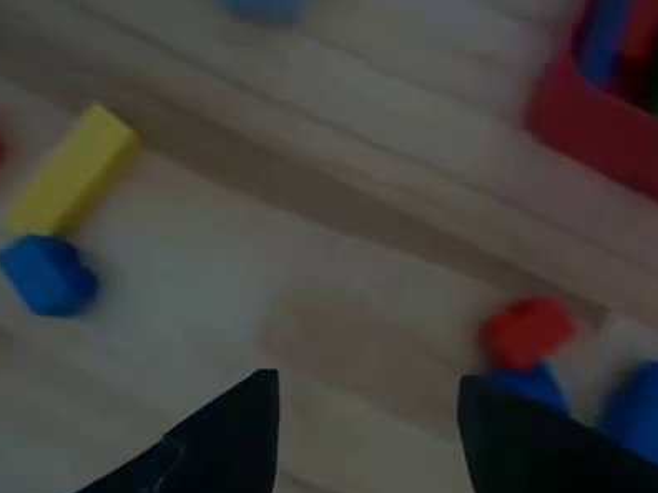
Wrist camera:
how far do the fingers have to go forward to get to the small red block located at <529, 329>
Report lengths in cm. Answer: 11.6
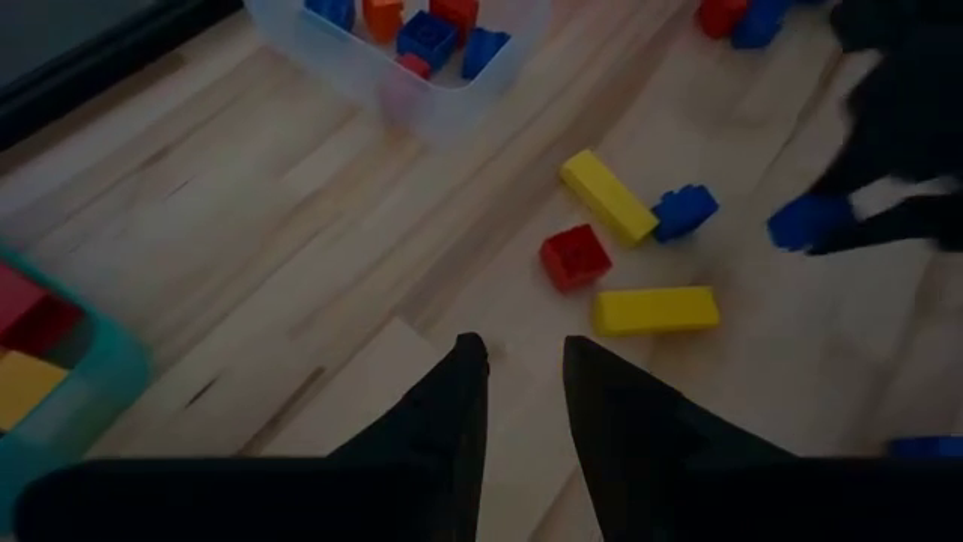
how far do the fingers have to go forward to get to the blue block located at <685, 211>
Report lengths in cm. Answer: 20.8
